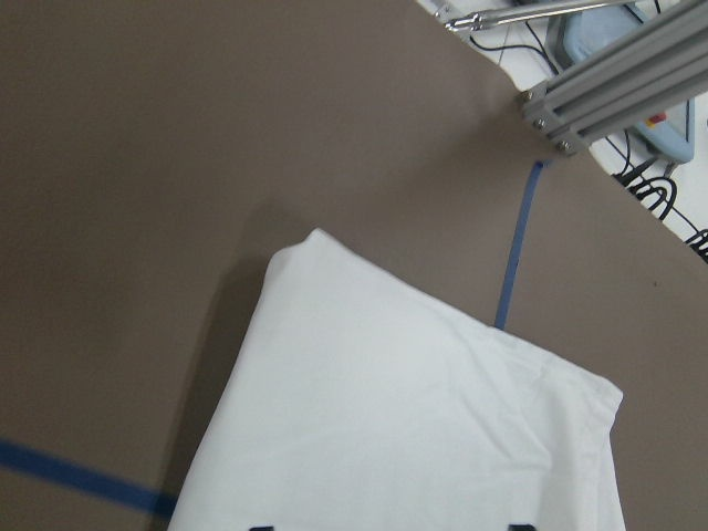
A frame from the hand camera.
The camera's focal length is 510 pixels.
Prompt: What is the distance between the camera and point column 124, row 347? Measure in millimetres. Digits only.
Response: 238

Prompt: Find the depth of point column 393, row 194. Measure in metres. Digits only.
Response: 0.348

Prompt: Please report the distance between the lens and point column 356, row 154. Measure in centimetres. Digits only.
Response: 33.9

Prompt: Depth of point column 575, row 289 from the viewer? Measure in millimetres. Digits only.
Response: 432

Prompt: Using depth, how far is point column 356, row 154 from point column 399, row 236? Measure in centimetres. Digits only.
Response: 6.1

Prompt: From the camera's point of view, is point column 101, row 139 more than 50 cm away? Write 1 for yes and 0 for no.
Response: 0

